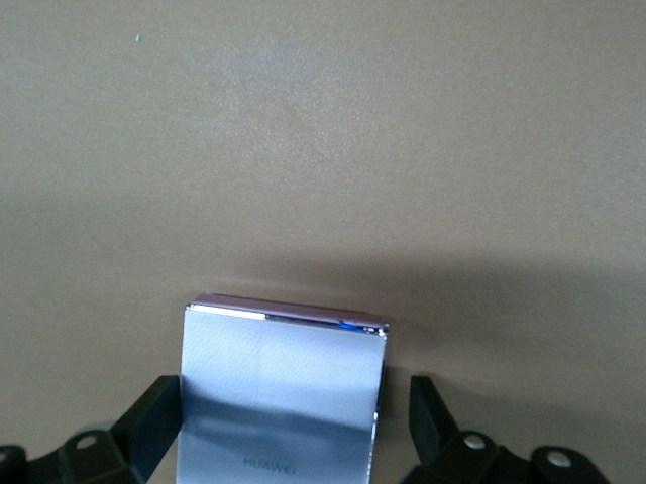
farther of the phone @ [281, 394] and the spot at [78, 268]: the spot at [78, 268]
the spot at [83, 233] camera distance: 16.1 cm
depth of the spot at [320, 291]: 15.2 cm
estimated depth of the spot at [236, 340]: 14.0 cm
